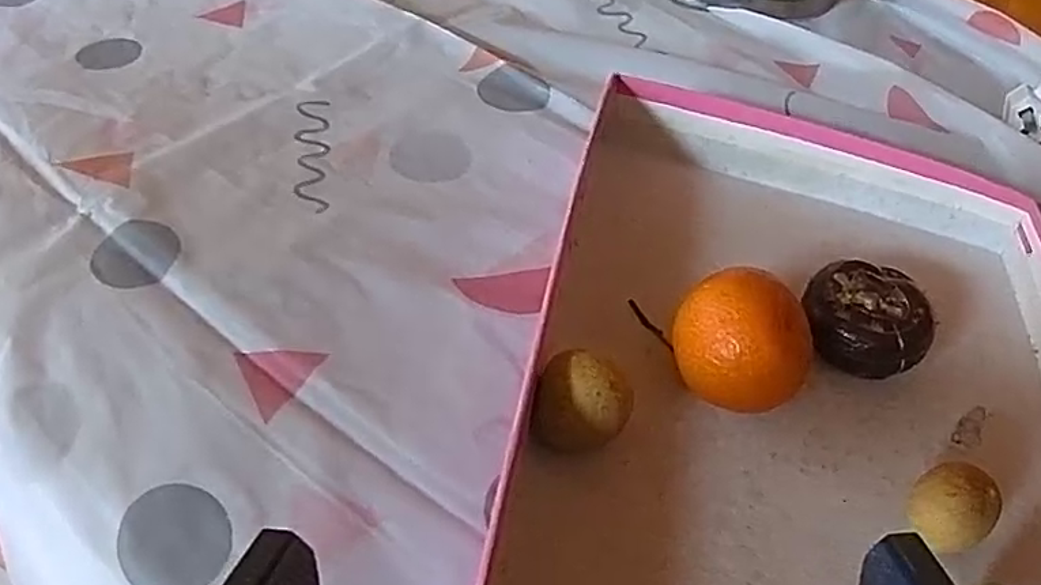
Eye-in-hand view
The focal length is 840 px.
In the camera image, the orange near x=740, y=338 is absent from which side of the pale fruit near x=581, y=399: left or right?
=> Left
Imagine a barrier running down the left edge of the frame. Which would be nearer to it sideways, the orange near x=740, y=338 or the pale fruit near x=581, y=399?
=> The pale fruit
